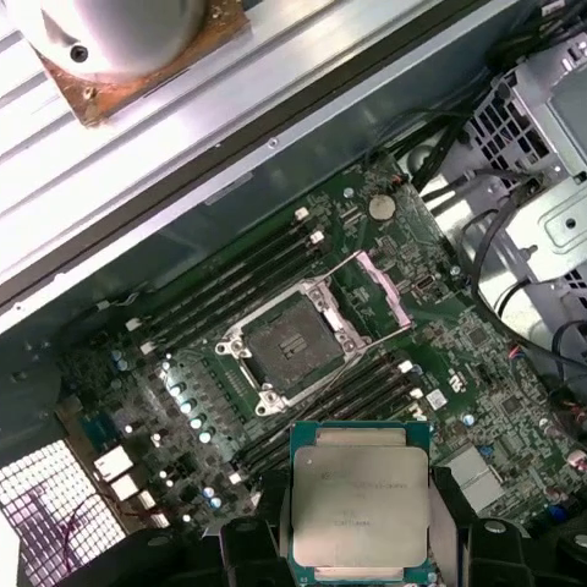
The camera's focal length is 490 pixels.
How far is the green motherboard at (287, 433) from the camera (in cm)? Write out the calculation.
Physical size ≈ 27.9 cm
Opposite edges: (161, 509), (481, 318)
Size in pixels = sqrt((481 - 161)^2 + (509 - 318)^2) = 373 px
Distance from the camera = focal length * physical size / size in pixels = 490 * 27.9 / 373 = 36.7 cm
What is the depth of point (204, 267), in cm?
36.8
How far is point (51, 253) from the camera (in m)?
0.218
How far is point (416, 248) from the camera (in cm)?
37.3
